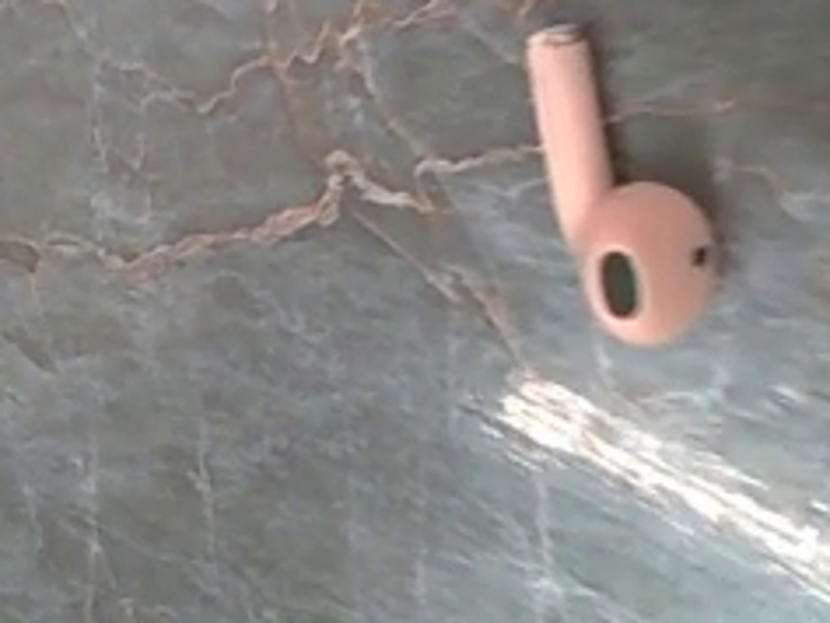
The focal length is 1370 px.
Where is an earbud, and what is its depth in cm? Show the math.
Position in the image: (642, 239)
Opposite edges: (536, 37), (683, 332)
Apparent span = √((683 - 536)² + (332 - 37)²) = 330 px
Real span ≈ 3.3 cm
Depth = focal length · real span / apparent span = 1370 · 3.3 / 330 = 13.7 cm
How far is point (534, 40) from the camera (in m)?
0.138
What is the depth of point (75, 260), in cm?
18.9
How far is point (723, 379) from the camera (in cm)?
14.1
